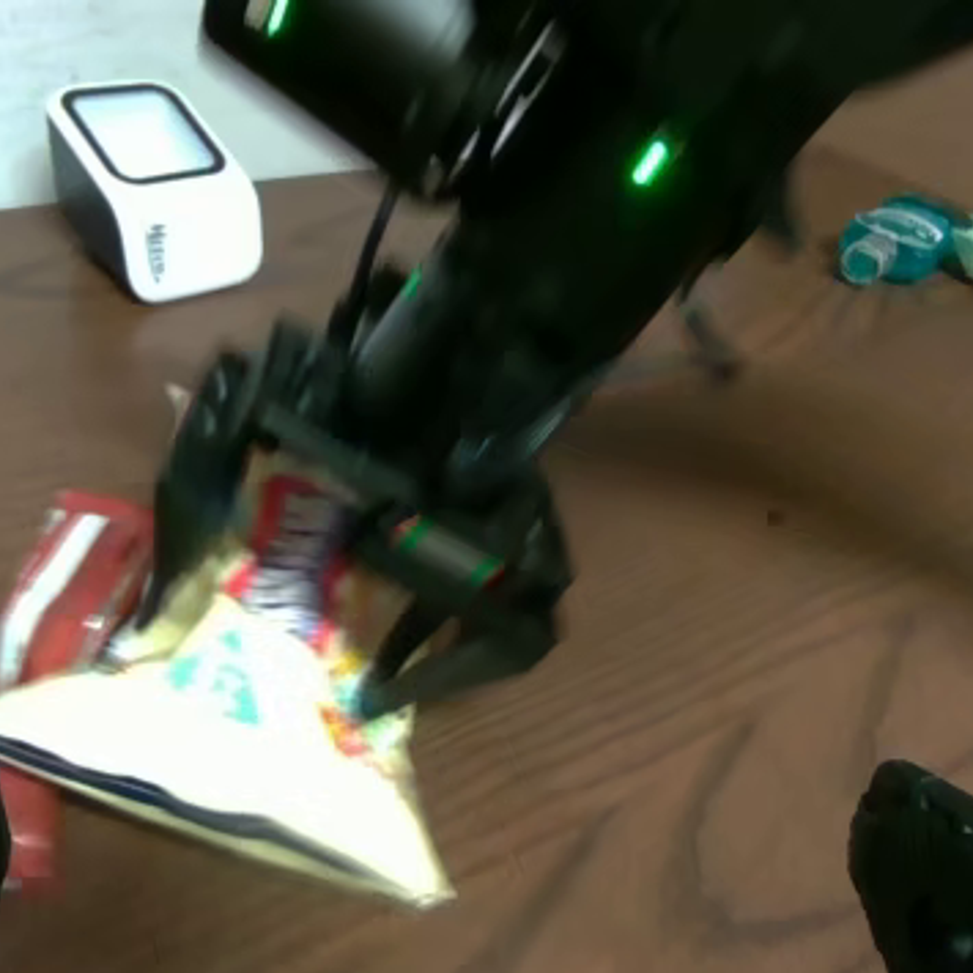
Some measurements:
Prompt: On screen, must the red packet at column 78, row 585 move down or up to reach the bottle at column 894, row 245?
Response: up

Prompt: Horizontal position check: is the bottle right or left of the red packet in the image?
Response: right

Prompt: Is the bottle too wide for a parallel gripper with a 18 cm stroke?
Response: no

